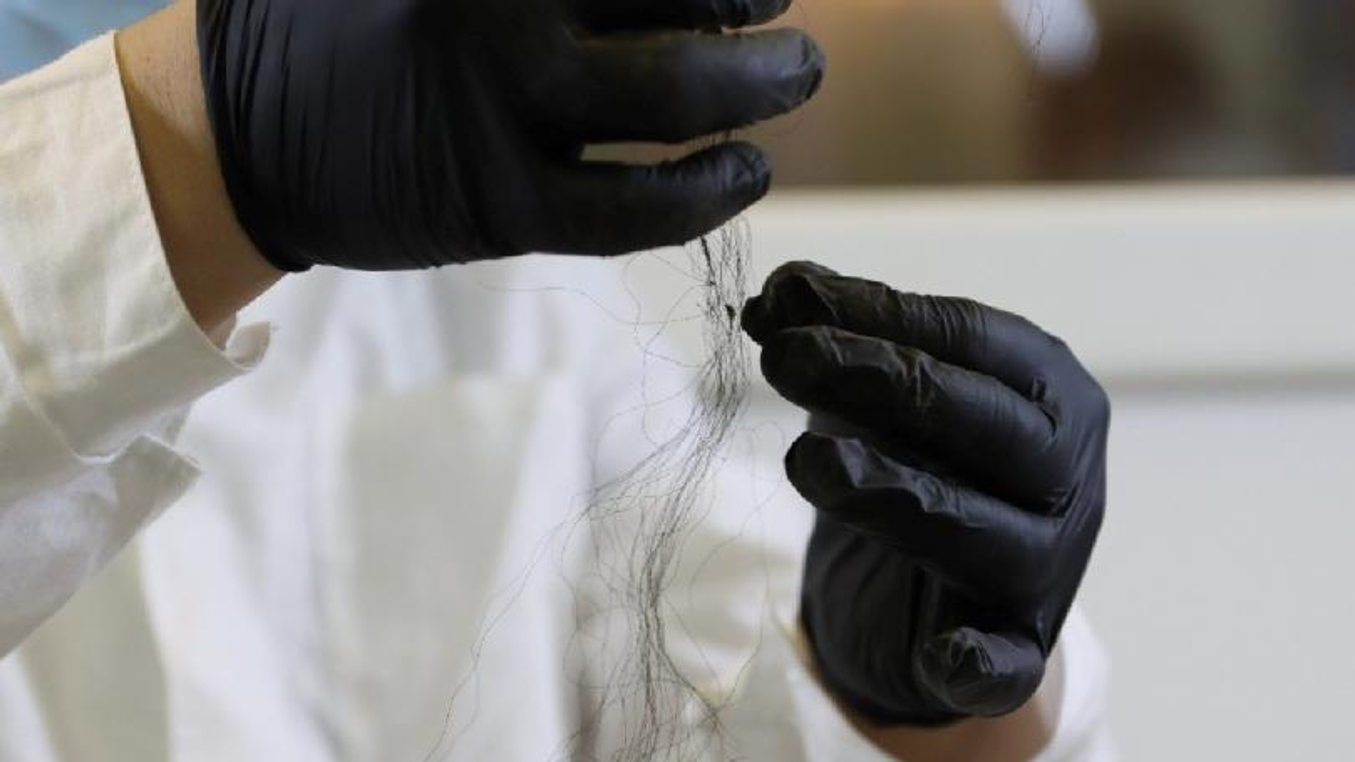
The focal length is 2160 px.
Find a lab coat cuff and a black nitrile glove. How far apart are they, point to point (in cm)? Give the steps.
Lab coat cuff: at (82, 257), depth ≈ 48.9 cm
Black nitrile glove: at (932, 491), depth ≈ 52.3 cm
Gap across the image ≈ 20.3 cm
Depth gap = 52.3 - 48.9 = 3.4 cm
Total distance = √(gap across the image² + depth gap²) = √(20.3² + 3.4²) = 20.6 cm
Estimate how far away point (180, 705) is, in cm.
69.4
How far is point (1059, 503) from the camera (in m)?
0.56
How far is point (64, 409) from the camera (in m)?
0.49
